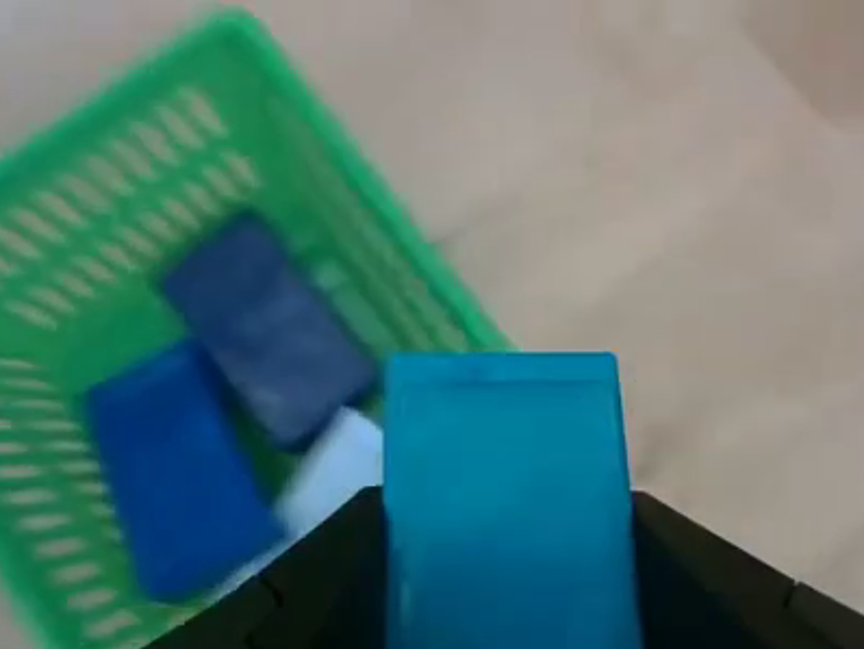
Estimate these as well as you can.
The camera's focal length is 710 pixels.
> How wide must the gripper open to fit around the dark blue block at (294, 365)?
Just about 3.3cm.
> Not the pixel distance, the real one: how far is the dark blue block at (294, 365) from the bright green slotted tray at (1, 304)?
Just about 7.6cm.
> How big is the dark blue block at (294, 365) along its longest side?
I make the dark blue block at (294, 365) about 5.9cm.
